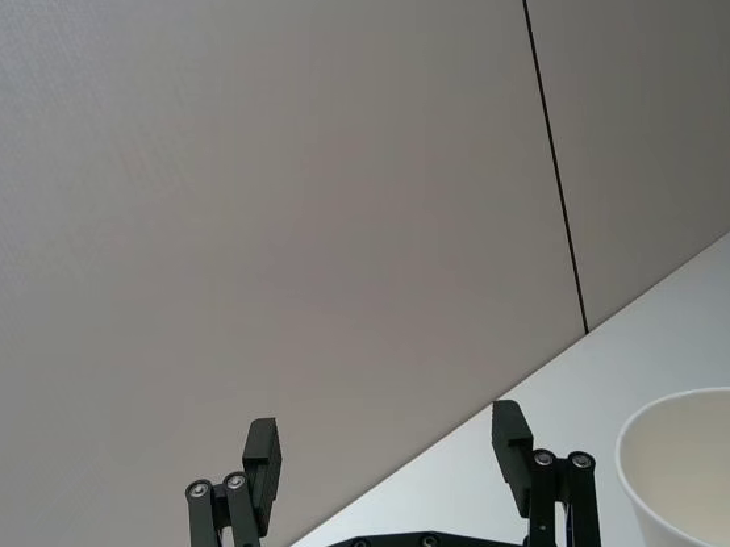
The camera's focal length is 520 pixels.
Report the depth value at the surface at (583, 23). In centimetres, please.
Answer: About 44.0 centimetres.
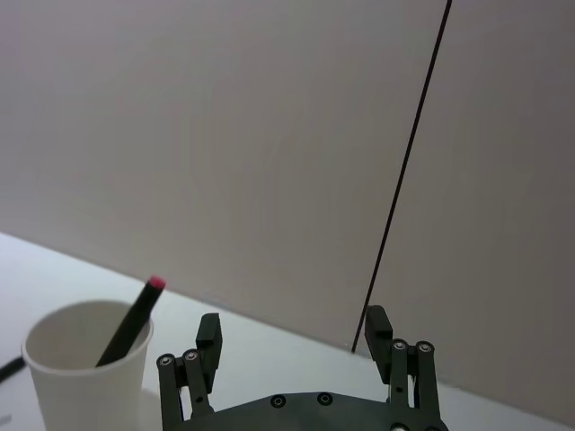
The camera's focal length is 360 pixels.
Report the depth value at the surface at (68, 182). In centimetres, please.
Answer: About 55.4 centimetres.
